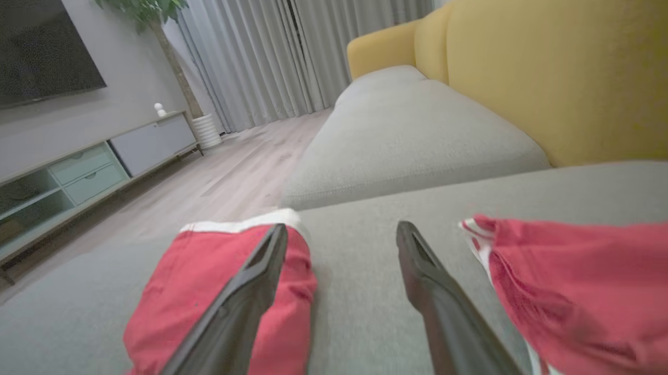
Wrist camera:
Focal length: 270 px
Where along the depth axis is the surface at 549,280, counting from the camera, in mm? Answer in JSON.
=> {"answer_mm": 151}
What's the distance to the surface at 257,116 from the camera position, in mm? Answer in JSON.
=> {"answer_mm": 3942}
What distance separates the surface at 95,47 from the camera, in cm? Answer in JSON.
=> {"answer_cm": 241.9}
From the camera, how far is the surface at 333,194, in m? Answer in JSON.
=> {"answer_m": 0.554}
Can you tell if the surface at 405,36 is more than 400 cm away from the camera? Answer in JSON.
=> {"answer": false}
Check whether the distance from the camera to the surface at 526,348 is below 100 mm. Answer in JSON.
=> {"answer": false}
